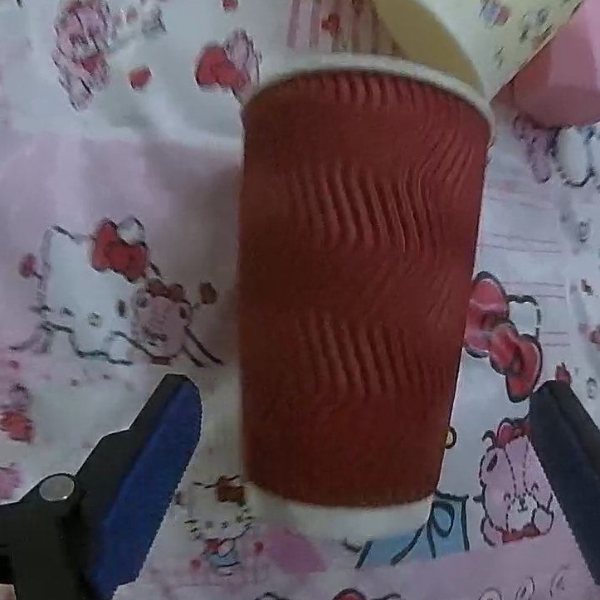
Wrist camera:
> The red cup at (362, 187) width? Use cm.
The real width of the red cup at (362, 187) is roughly 6.4 cm.
